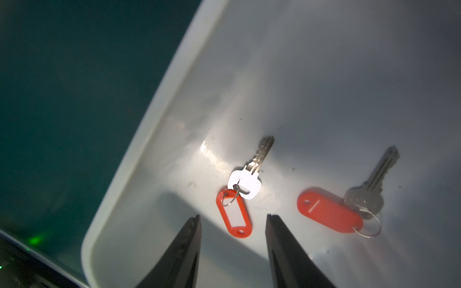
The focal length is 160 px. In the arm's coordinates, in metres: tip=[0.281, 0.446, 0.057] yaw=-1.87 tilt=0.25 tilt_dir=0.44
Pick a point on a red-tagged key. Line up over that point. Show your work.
Red-tagged key: at (317, 207)
Going straight down, the gripper lands at: (244, 192)
Gap right in the image ≈ 0.055 m
Gap up in the image ≈ -0.006 m
Image right, in the arm's axes = (cos(yaw), sin(yaw)) = (cos(-1.87), sin(-1.87)) = (-0.295, -0.956)
Image up, in the arm's axes = (-sin(yaw), cos(yaw)) = (0.956, -0.295)
Move = gap right × image right + gap up × image up = 0.055 × (-0.295, -0.956) + (-0.006) × (0.956, -0.295) = (-0.022, -0.051) m
New position = tip + move = (0.281, 0.446) + (-0.022, -0.051) = (0.259, 0.395) m
Distance to move = √((-0.022)² + (-0.051)²) = 0.056 m
Lined up before moving (within 0.02 m)? 0.056 ≥ 0.02, so no
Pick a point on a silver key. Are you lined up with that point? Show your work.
Silver key: at (244, 177)
Going straight down, the gripper lands at: (244, 192)
Gap right in the image ≈ -0.001 m
Gap up in the image ≈ 0.013 m
Image right, in the arm's axes = (cos(yaw), sin(yaw)) = (cos(-1.87), sin(-1.87)) = (-0.295, -0.956)
Image up, in the arm's axes = (-sin(yaw), cos(yaw)) = (0.956, -0.295)
Move = gap right × image right + gap up × image up = -0.001 × (-0.295, -0.956) + 0.013 × (0.956, -0.295) = (0.013, -0.003) m
New position = tip + move = (0.281, 0.446) + (0.013, -0.003) = (0.294, 0.443) m
Distance to move = √(0.013² + (-0.003)²) = 0.013 m
Lined up (within 0.02 m)? 0.013 < 0.02, so yes
